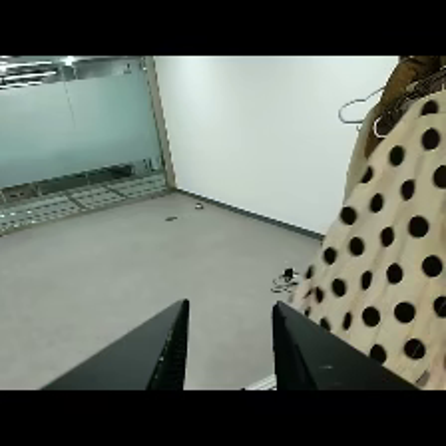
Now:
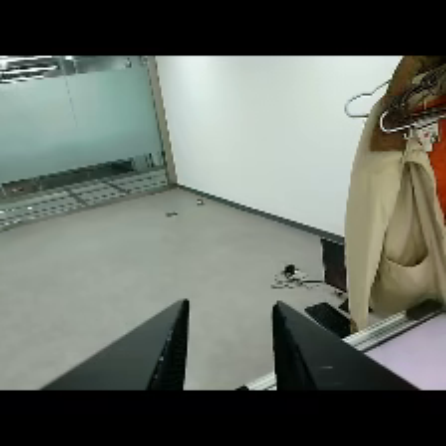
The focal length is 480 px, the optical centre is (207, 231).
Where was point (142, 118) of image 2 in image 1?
[141, 123]
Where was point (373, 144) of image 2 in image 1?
[367, 149]
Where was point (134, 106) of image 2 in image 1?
[133, 111]
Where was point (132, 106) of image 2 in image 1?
[131, 111]
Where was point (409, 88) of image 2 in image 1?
[402, 95]
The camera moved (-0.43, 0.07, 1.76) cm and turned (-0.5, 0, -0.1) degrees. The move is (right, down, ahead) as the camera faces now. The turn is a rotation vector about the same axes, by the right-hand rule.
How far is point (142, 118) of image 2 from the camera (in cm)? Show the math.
Match in image 1: (141, 123)
Lens distortion: small
Without the rotation = (141, 123) rotated by (0.5, 0, 0.1) degrees = (141, 118)
Shift in x = 141 - 142 = -1 px, too small to triangulate
Depth by eye ≈ 411.0 cm
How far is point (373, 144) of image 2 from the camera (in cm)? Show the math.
Match in image 1: (367, 149)
Lens distortion: small
Without the rotation = (367, 149) rotated by (0.5, 0, 0.1) degrees = (367, 145)
Shift in x = 367 - 373 = -6 px, too small to triangulate
Depth by eye ≈ 104.9 cm
